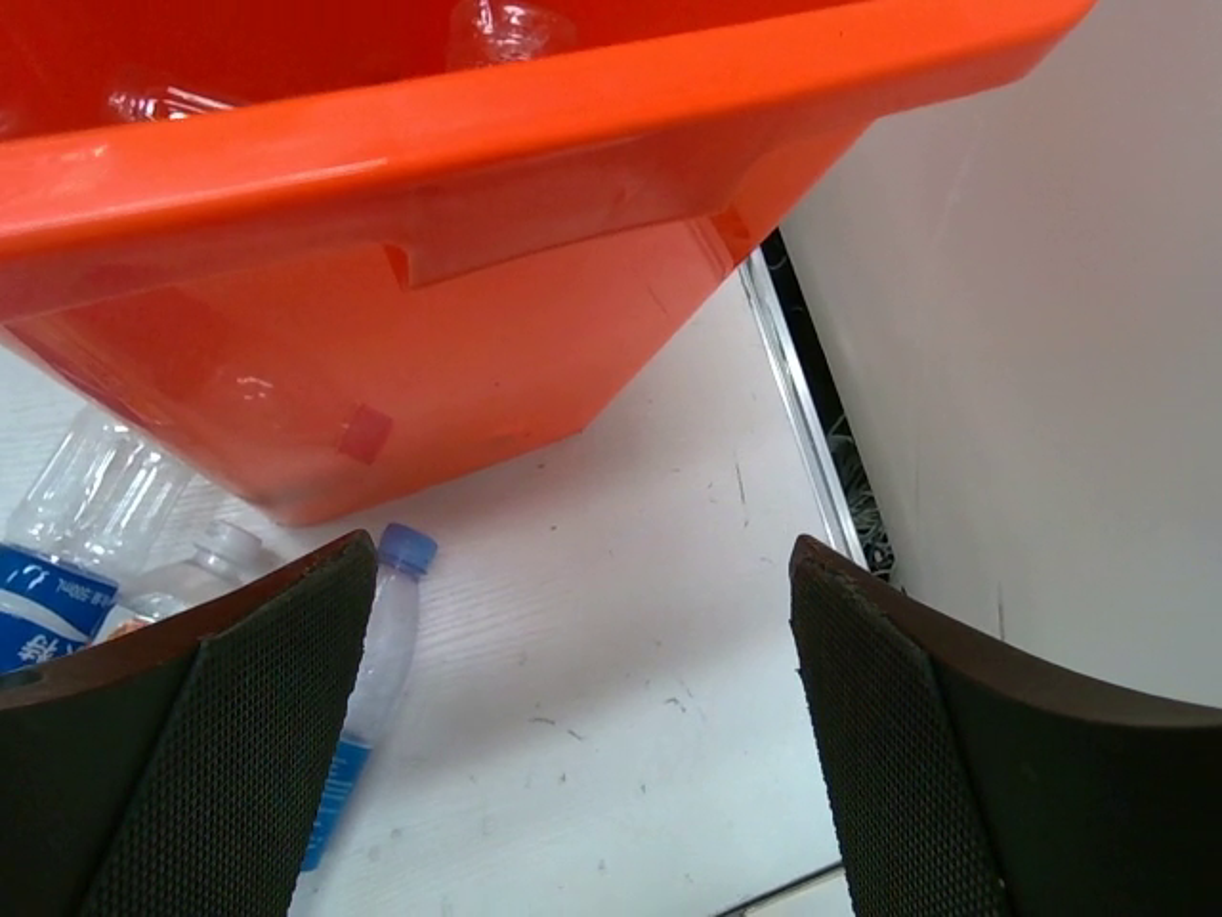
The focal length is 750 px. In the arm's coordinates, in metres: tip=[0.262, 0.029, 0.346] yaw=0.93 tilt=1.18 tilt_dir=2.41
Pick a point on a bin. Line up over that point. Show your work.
Bin: pixel (363, 285)
Going straight down, the gripper lands at: (480, 643)
Gap right in the image ≈ -0.050 m
Gap up in the image ≈ 0.067 m
Image right, in the arm's axes = (cos(yaw), sin(yaw)) = (cos(0.93), sin(0.93)) = (0.598, 0.802)
Image up, in the arm's axes = (-sin(yaw), cos(yaw)) = (-0.802, 0.598)
Move = gap right · image right + gap up · image up = -0.050 · (0.598, 0.802) + 0.067 · (-0.802, 0.598) = (-0.084, 0.000) m
Goal = tip + move = (0.262, 0.029) + (-0.084, 0.000) = (0.178, 0.029) m
Distance to move = √((-0.084)² + 0.000²) = 0.084 m
Lined up already (within 0.02 m)? 0.084 ≥ 0.02, so no
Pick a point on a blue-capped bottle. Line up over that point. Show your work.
Blue-capped bottle: pixel (405, 549)
Going straight down, the gripper lands at: (480, 643)
Gap right in the image ≈ -0.048 m
Gap up in the image ≈ 0.049 m
Image right, in the arm's axes = (cos(yaw), sin(yaw)) = (cos(0.93), sin(0.93)) = (0.598, 0.802)
Image up, in the arm's axes = (-sin(yaw), cos(yaw)) = (-0.802, 0.598)
Move = gap right · image right + gap up · image up = -0.048 · (0.598, 0.802) + 0.049 · (-0.802, 0.598) = (-0.068, -0.009) m
Goal = tip + move = (0.262, 0.029) + (-0.068, -0.009) = (0.194, 0.020) m
Distance to move = √((-0.068)² + (-0.009)²) = 0.069 m
Lined up already (within 0.02 m)? 0.069 ≥ 0.02, so no
